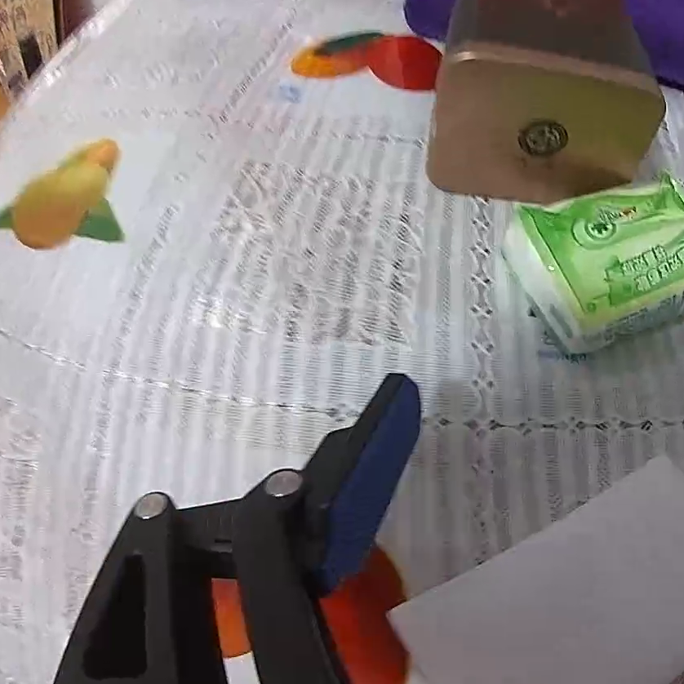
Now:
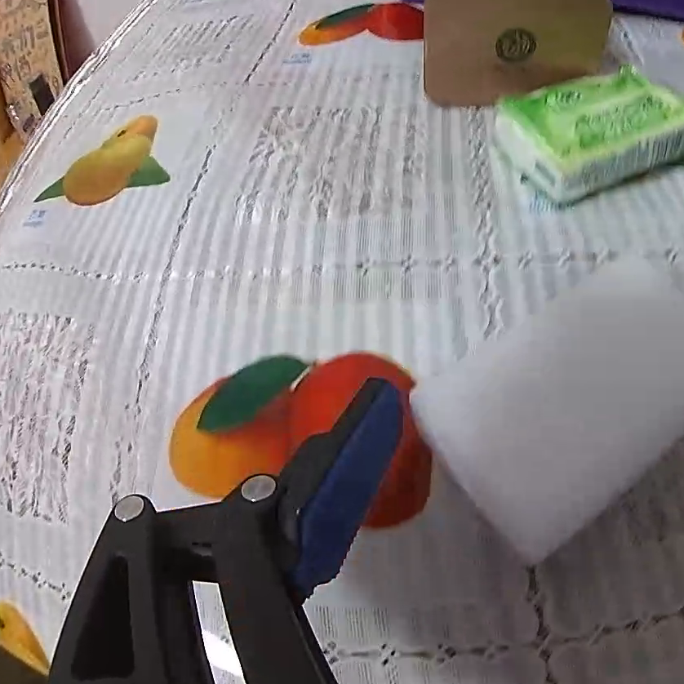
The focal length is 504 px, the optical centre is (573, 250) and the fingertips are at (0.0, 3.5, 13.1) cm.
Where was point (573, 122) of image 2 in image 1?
[603, 266]
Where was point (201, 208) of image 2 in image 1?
[154, 290]
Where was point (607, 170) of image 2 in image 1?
[634, 324]
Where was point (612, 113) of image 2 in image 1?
[650, 255]
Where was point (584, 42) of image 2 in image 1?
[623, 143]
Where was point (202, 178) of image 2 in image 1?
[157, 247]
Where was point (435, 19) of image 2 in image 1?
[452, 88]
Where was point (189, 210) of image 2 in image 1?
[141, 291]
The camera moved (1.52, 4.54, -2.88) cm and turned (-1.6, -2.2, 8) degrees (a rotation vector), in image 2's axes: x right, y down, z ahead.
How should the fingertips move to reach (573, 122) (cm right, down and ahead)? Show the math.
Match in image 1: (603, 266)
Lens distortion: small
Without the rotation = (603, 266) rotated by (1.6, 2.2, -8) degrees = (623, 246)
Shift in y = 246 - 122 = 124 px
Pixels from centre = 246 - 250 = -4 px
Depth = (focal length × move down - pixels from centre × move ahead) / shift = (504 × 4.54 - (-4) × (-2.88)) / 124 = (2288.16 - 11.52) / 124 = 2276.64 / 124 = 18.4 cm
Right of the camera = (x - centre x) × depth / focal length = (573 - 573) × 18.4 / 504 = 0.0 cm
Down from the camera = (y - centre y) × depth / focal length = (122 - 250) × 18.4 / 504 = -4.7 cm
Offset = (right, down, depth) - fingertips = (0.0, -4.7, 18.4) - (0.0, 3.5, 13.1) = (0.0, -8.2, 5.3) cm
Between the fingers? no
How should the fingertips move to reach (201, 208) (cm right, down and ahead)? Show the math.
Match in image 1: (154, 290)
Lens distortion: too large to triangulate
Estimated depth ≈ 15.8 cm
Right of the camera ≈ -14.6 cm
Down from the camera ≈ -1.7 cm
Offset = (right, down, depth) - fingertips = (-14.6, -1.7, 15.8) - (0.0, 3.5, 13.1) = (-14.6, -5.2, 2.7) cm
Between the fingers? no
